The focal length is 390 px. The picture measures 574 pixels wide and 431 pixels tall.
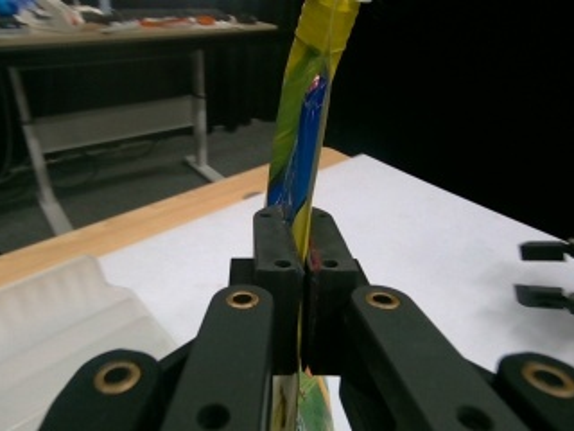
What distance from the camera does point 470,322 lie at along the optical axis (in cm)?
41.7

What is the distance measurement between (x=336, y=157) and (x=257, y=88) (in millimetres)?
1736

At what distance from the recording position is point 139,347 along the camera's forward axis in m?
0.278

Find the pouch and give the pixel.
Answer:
(307, 126)

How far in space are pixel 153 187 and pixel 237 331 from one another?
6.040 ft

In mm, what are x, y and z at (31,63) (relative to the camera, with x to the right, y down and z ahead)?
(-727, -433, 1040)

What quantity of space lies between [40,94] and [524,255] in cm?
169.8

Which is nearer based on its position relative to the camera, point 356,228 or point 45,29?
point 356,228

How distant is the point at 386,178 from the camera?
2.183 feet

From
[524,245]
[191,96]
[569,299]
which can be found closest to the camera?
[569,299]

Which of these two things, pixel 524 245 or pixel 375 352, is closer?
pixel 375 352

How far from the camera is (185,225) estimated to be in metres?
0.505

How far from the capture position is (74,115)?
1545mm

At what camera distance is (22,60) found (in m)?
1.021

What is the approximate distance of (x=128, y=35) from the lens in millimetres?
1177

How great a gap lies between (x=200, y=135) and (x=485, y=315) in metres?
1.611

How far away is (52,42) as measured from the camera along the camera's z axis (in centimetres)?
105.3

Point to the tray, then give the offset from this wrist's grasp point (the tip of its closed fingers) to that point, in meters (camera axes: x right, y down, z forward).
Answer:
[24, 318], offset (-0.204, 0.073, 0.171)

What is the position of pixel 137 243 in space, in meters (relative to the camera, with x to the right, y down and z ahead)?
(-0.184, 0.034, 0.463)
